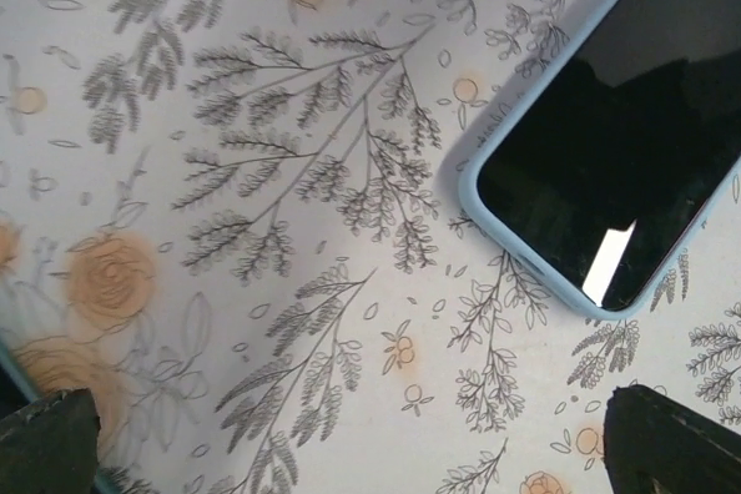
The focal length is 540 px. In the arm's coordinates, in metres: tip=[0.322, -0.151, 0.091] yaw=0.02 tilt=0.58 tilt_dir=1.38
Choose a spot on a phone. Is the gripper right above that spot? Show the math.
Phone: at (595, 175)
Spot straight below the gripper: (316, 361)
Error right in the image: about 0.097 m
Error up in the image: about 0.061 m
Image right, in the arm's axes = (cos(yaw), sin(yaw)) = (cos(0.02), sin(0.02)) = (1.000, 0.020)
Image up, in the arm's axes = (-sin(yaw), cos(yaw)) = (-0.020, 1.000)
Move = error right * image right + error up * image up = 0.097 * (1.000, 0.020) + 0.061 * (-0.020, 1.000) = (0.096, 0.063) m
Target = tip + move = (0.322, -0.151) + (0.096, 0.063) = (0.418, -0.088) m
Distance to move = sqrt(0.096^2 + 0.063^2) = 0.115 m
Lined up (within 0.02 m)? 0.115 >= 0.02, so no
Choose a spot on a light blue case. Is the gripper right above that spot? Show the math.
Light blue case: at (493, 226)
Spot straight below the gripper: (316, 361)
Error right in the image: about 0.059 m
Error up in the image: about 0.043 m
Image right, in the arm's axes = (cos(yaw), sin(yaw)) = (cos(0.02), sin(0.02)) = (1.000, 0.020)
Image up, in the arm's axes = (-sin(yaw), cos(yaw)) = (-0.020, 1.000)
Move = error right * image right + error up * image up = 0.059 * (1.000, 0.020) + 0.043 * (-0.020, 1.000) = (0.058, 0.044) m
Target = tip + move = (0.322, -0.151) + (0.058, 0.044) = (0.380, -0.107) m
Distance to move = sqrt(0.058^2 + 0.044^2) = 0.073 m
Lined up (within 0.02 m)? 0.073 >= 0.02, so no
